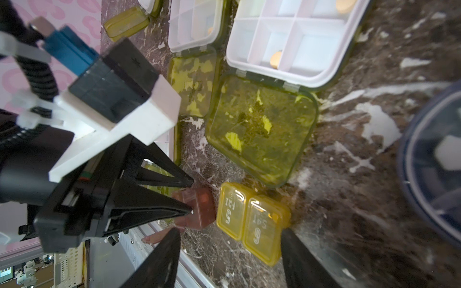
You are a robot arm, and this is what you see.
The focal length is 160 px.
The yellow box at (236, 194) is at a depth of 13.3 cm.
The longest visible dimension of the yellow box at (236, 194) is 4.2 cm.
